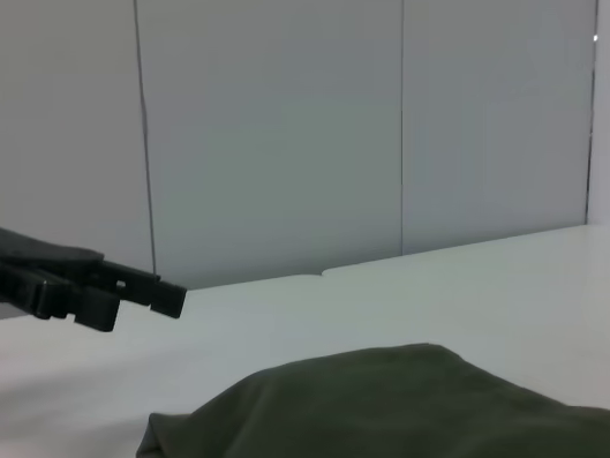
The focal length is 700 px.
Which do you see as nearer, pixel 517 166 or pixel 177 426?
pixel 177 426

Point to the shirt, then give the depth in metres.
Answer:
(413, 430), 0.429 metres

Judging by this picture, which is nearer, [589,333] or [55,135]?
[589,333]

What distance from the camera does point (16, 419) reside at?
49.5cm

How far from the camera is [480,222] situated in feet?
3.753

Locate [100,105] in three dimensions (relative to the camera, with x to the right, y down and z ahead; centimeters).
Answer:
(-24.4, -14.7, 83.7)

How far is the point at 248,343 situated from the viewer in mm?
646

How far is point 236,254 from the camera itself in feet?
3.099

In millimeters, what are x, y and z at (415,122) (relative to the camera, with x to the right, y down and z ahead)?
(166, -159, 1055)

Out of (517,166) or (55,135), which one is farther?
(517,166)

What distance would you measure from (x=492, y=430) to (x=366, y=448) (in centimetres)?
7.9

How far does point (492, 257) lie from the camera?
0.996 meters

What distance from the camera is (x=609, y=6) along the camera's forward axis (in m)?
1.167

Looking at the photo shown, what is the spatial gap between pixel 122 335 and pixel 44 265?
23.1cm

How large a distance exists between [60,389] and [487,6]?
848 mm

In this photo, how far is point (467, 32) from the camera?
1073 mm

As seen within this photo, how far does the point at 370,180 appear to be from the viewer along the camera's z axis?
103.2 cm

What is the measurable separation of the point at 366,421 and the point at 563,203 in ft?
2.946
